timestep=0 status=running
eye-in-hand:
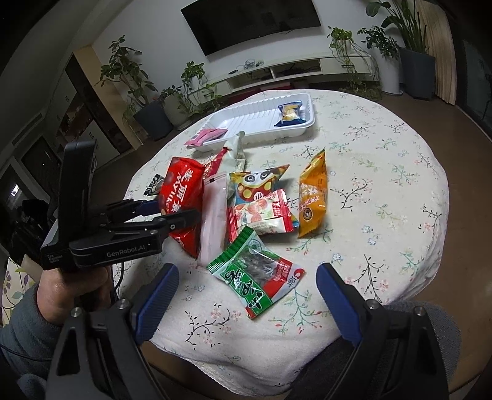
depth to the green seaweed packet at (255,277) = 16.7 cm
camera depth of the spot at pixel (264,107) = 44.0 cm
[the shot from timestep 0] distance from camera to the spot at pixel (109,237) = 12.4 cm
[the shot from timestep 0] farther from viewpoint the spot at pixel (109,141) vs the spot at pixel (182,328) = The spot at pixel (109,141)
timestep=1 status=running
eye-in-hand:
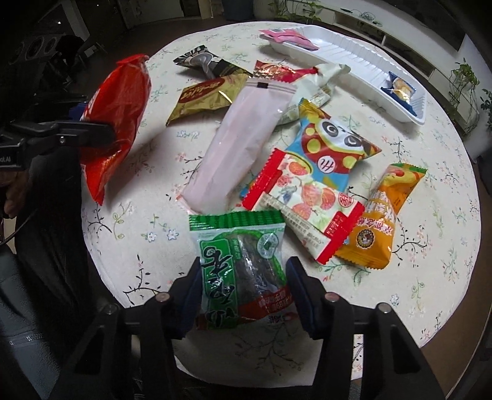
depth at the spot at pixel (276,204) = 11.6 cm
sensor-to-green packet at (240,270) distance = 10.7 cm
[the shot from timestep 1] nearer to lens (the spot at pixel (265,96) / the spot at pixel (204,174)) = The spot at pixel (265,96)
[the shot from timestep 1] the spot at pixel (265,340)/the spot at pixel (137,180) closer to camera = The spot at pixel (265,340)
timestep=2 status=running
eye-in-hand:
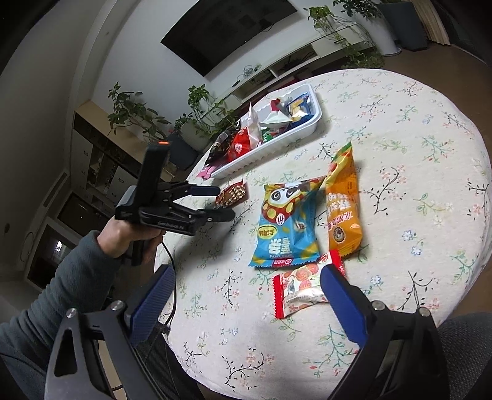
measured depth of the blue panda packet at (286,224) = 17.7 cm
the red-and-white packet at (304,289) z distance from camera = 14.2 cm
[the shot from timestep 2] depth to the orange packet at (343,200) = 15.3 cm
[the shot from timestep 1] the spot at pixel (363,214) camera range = 12.1 cm
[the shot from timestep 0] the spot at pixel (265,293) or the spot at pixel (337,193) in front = The spot at pixel (265,293)
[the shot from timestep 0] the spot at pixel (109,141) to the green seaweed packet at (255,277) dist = 385.1 cm
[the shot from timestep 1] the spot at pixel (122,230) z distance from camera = 13.1 cm
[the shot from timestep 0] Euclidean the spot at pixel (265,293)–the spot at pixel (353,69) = 231.3 cm
